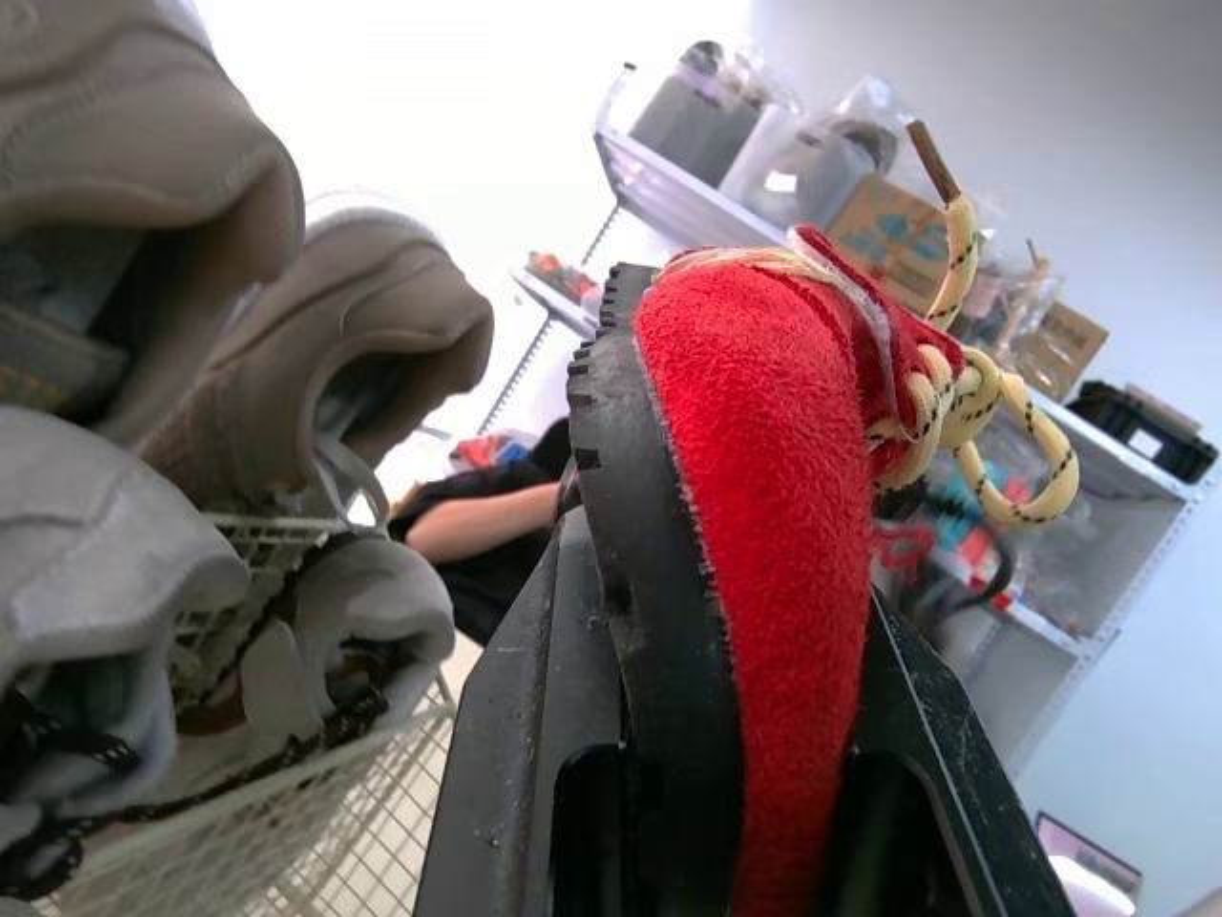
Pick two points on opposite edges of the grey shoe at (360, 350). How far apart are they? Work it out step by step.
True size ≈ 11.5 cm
Endpoints: (240, 511), (440, 246)
Size in pixels = √((440 − 240)² + (511 − 246)²) = 332 px
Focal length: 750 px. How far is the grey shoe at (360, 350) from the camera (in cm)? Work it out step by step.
Depth = focal length × true size ÷ size in pixels = 750 × 11.5 ÷ 332 = 26.0 cm
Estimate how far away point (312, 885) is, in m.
0.332
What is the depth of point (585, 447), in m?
0.064
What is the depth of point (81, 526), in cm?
13.2
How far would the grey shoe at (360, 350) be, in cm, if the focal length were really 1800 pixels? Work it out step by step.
Depth = focal length × true size ÷ size in pixels = 1800 × 11.5 ÷ 332 = 62.3 cm
